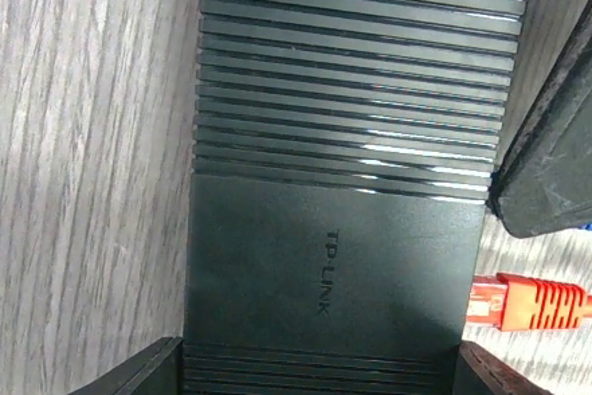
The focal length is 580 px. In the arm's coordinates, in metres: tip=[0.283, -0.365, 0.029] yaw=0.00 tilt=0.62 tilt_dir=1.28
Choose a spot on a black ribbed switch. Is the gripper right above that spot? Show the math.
Black ribbed switch: at (337, 251)
Where the gripper would land: (309, 350)
Error right in the picture ~ 0.004 m
Error up in the picture ~ 0.029 m
Picture right, in the arm's axes = (cos(yaw), sin(yaw)) = (cos(0.00), sin(0.00)) = (1.000, 0.000)
Picture up, in the arm's axes = (-sin(yaw), cos(yaw)) = (0.000, 1.000)
Move = error right * picture right + error up * picture up = 0.004 * (1.000, 0.000) + 0.029 * (0.000, 1.000) = (0.004, 0.029) m
Target = tip + move = (0.283, -0.365) + (0.004, 0.029) = (0.287, -0.336) m
Distance to move = sqrt(0.004**2 + 0.029**2) = 0.029 m
Lined up (within 0.02 m)? 0.029 >= 0.02, so no
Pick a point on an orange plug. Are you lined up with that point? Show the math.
Orange plug: at (525, 300)
Where the gripper would land: (309, 350)
Error right in the picture ~ 0.053 m
Error up in the picture ~ 0.014 m
Picture right, in the arm's axes = (cos(yaw), sin(yaw)) = (cos(0.00), sin(0.00)) = (1.000, 0.000)
Picture up, in the arm's axes = (-sin(yaw), cos(yaw)) = (0.000, 1.000)
Move = error right * picture right + error up * picture up = 0.053 * (1.000, 0.000) + 0.014 * (0.000, 1.000) = (0.053, 0.014) m
Target = tip + move = (0.283, -0.365) + (0.053, 0.014) = (0.336, -0.351) m
Distance to move = sqrt(0.053**2 + 0.014**2) = 0.055 m
Lined up (within 0.02 m)? 0.055 >= 0.02, so no
